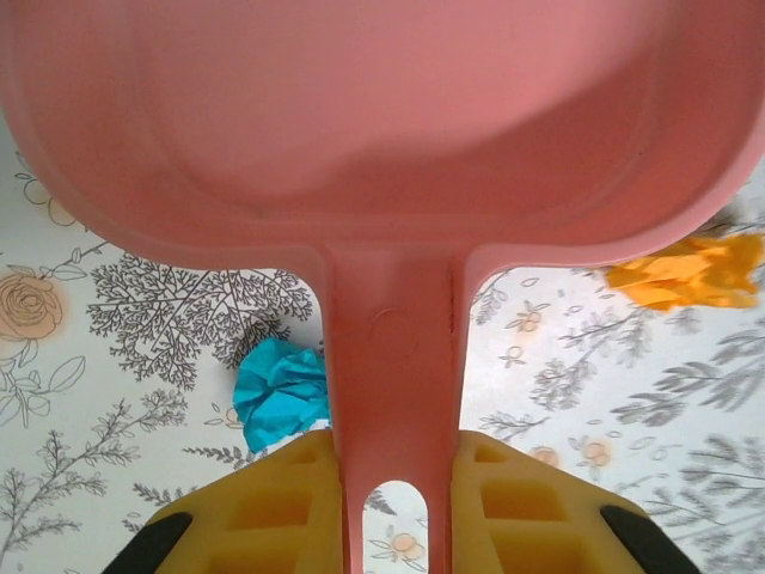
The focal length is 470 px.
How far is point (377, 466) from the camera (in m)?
0.079
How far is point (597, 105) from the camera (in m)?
0.105
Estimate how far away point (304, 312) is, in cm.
18.5
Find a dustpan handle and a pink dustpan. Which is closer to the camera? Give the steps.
Dustpan handle: at (395, 299), depth ≈ 7.5 cm
Pink dustpan: at (395, 150), depth ≈ 11.0 cm
Compare the depths: 7.5 < 11.0
Closer to the camera: dustpan handle
